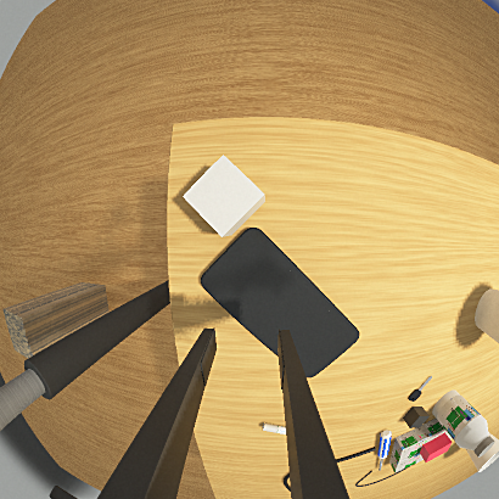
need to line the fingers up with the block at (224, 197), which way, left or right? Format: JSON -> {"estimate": "left"}
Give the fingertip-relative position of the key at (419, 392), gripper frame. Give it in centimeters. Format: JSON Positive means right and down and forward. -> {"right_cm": 22, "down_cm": 15, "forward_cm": 5}
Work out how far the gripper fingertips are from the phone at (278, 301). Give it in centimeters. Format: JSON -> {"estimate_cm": 7}
